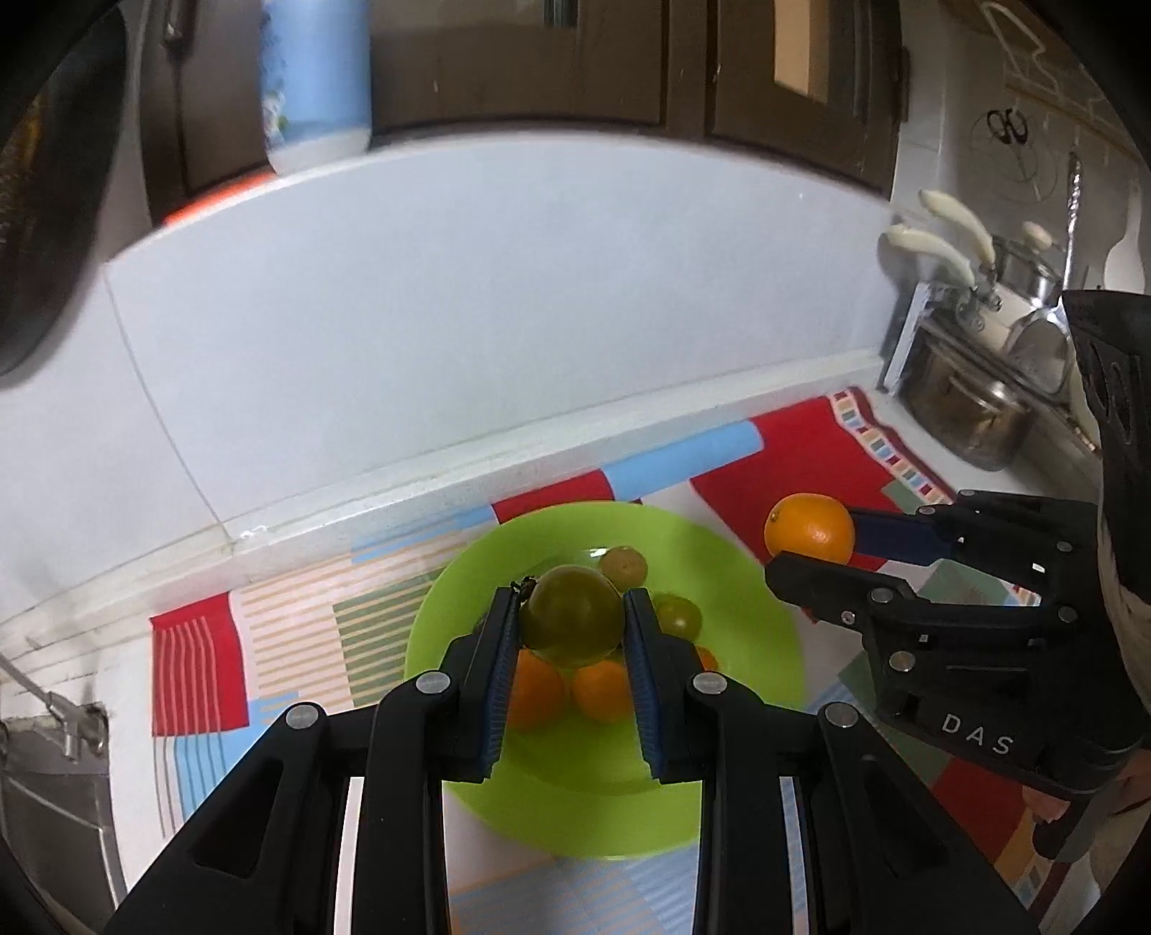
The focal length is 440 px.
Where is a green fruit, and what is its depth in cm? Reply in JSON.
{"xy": [573, 611], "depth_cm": 10.4}
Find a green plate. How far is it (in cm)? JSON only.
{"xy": [573, 787], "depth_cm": 17.8}
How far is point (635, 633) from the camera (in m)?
0.097
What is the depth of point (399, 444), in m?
0.264
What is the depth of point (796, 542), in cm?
13.6
